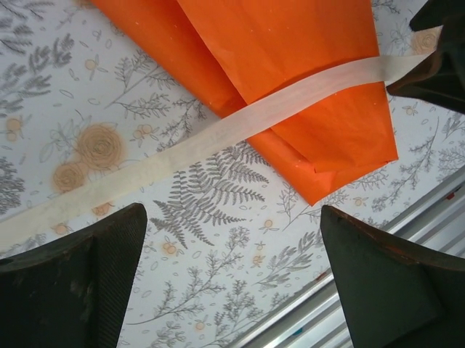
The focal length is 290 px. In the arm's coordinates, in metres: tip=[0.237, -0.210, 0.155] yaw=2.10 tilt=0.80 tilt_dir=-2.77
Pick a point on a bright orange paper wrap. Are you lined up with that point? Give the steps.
Bright orange paper wrap: at (236, 51)
Spot straight below the gripper: (211, 181)
Error right in the image ~ 0.016 m
Error up in the image ~ 0.111 m
Image right, in the arm's axes = (cos(yaw), sin(yaw)) = (cos(2.10), sin(2.10)) = (-0.505, 0.863)
Image up, in the arm's axes = (-sin(yaw), cos(yaw)) = (-0.863, -0.505)
Move = error right * image right + error up * image up = 0.016 * (-0.505, 0.863) + 0.111 * (-0.863, -0.505) = (-0.104, -0.042) m
New position = tip + move = (0.237, -0.210) + (-0.104, -0.042) = (0.133, -0.252) m
Length of the move = sqrt((-0.104)**2 + (-0.042)**2) = 0.112 m
Lined up (within 0.02 m)? 0.112 >= 0.02, so no
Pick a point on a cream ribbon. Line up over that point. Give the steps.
Cream ribbon: at (294, 98)
Spot straight below the gripper: (211, 181)
Error right in the image ~ 0.071 m
Error up in the image ~ 0.078 m
Image right, in the arm's axes = (cos(yaw), sin(yaw)) = (cos(2.10), sin(2.10)) = (-0.505, 0.863)
Image up, in the arm's axes = (-sin(yaw), cos(yaw)) = (-0.863, -0.505)
Move = error right * image right + error up * image up = 0.071 * (-0.505, 0.863) + 0.078 * (-0.863, -0.505) = (-0.103, 0.022) m
New position = tip + move = (0.237, -0.210) + (-0.103, 0.022) = (0.134, -0.188) m
Length of the move = sqrt((-0.103)**2 + 0.022**2) = 0.105 m
Lined up already (within 0.02 m)? 0.105 >= 0.02, so no
